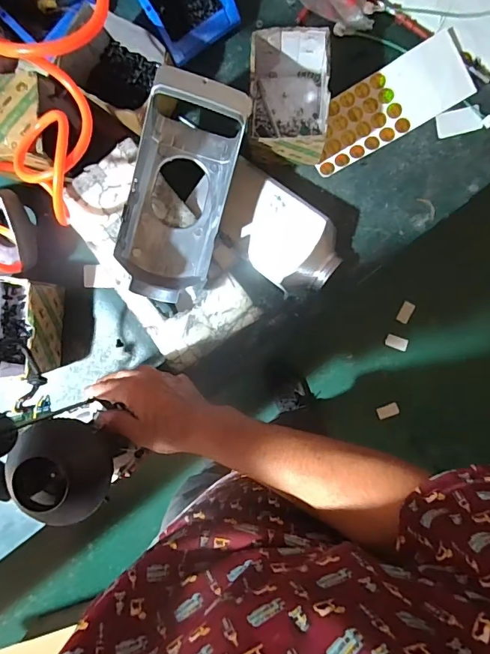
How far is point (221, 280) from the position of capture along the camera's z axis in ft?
1.959

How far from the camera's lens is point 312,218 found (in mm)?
581

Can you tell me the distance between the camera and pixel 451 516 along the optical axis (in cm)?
27.4

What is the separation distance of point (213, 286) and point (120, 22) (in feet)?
1.319

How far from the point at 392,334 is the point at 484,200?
474 millimetres

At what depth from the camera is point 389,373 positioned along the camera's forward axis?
4.410ft

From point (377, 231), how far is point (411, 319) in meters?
0.775

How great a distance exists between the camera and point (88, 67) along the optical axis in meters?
0.623

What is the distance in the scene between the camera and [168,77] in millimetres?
486

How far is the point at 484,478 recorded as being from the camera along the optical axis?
11.84 inches

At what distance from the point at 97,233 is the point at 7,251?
179 millimetres

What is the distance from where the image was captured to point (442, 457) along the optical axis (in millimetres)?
1337

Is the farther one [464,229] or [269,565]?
[464,229]

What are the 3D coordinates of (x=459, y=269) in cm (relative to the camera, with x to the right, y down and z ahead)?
(65.9, -17.6, 129.1)

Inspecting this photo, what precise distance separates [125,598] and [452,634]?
207mm

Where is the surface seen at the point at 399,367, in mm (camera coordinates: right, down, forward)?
(493, 130, 1340)

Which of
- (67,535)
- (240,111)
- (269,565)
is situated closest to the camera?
(269,565)

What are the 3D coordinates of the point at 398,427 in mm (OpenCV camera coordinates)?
(492, 322, 1345)

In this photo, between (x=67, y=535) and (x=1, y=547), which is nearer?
(x=1, y=547)

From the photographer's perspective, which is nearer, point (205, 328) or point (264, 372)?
point (205, 328)

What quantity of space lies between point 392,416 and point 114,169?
3.662 ft

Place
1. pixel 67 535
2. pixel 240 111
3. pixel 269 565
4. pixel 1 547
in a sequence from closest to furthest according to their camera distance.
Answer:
1. pixel 269 565
2. pixel 240 111
3. pixel 1 547
4. pixel 67 535

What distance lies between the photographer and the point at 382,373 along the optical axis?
52.95 inches
